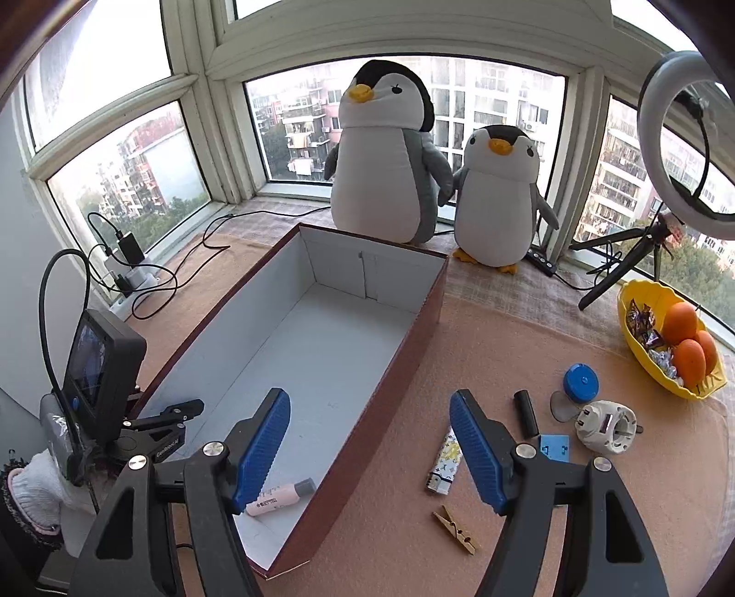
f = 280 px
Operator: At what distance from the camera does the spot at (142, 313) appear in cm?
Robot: It's about 40.9 cm away.
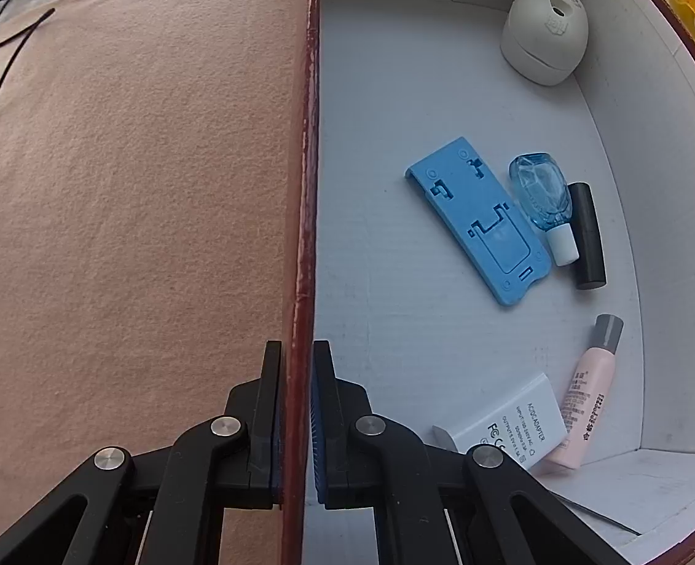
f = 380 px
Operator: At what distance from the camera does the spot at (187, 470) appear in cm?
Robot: It's about 6.2 cm away.
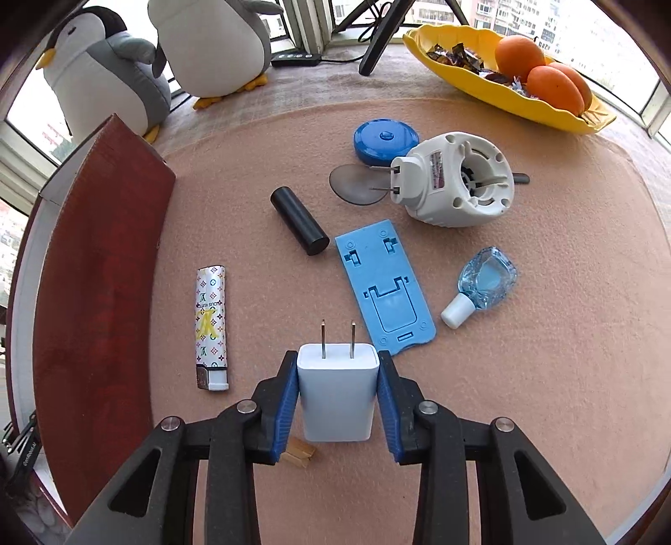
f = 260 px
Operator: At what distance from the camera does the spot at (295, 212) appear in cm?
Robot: It's about 15.7 cm away.
